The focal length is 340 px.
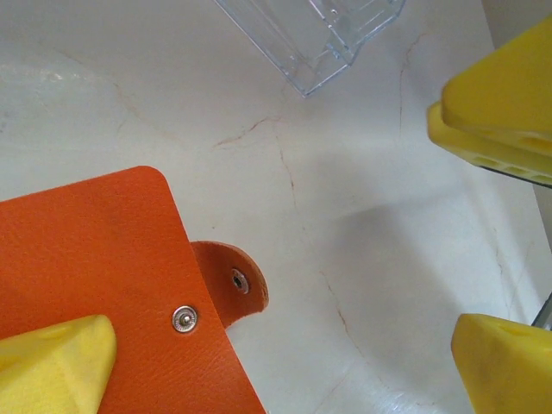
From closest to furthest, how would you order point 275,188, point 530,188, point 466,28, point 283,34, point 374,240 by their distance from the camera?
point 275,188 → point 283,34 → point 374,240 → point 466,28 → point 530,188

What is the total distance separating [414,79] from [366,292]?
0.192 metres

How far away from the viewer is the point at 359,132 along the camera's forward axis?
0.718ft

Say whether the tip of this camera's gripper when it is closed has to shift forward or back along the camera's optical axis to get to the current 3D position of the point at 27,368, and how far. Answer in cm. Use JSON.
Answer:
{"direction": "back", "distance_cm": 2.8}

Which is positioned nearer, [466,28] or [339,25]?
[339,25]

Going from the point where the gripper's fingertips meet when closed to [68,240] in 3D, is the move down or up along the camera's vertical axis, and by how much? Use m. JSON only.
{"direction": "up", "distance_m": 0.026}

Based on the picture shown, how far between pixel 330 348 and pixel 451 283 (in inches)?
5.66

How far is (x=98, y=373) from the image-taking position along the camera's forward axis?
8.7 centimetres

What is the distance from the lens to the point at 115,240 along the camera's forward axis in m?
0.095

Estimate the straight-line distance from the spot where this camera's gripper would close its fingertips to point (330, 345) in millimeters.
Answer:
88

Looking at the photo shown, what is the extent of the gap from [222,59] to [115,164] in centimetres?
7.4

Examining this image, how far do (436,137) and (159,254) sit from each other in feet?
0.377

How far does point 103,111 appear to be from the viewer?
120 mm

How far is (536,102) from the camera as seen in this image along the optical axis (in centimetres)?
9.0

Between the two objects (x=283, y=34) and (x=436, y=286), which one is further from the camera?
(x=436, y=286)

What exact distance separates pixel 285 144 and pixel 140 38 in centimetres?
8.0

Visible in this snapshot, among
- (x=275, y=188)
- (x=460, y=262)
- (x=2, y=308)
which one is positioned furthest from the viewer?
(x=460, y=262)

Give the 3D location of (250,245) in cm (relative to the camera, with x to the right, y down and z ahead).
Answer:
(-1.1, 1.7, 15.0)

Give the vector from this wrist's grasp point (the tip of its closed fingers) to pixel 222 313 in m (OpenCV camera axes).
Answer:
(-0.021, 0.005, 0.032)

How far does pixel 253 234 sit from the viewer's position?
0.152 meters

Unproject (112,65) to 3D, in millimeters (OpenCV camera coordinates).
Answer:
(-61, -53, 125)

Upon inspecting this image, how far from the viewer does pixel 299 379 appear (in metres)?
0.154

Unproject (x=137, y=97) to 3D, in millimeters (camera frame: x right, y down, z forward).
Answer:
(-53, -42, 129)

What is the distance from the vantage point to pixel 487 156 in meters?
0.132

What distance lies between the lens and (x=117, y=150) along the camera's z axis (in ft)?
0.397

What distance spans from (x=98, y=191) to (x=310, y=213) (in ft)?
0.352

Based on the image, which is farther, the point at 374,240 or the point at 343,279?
the point at 374,240
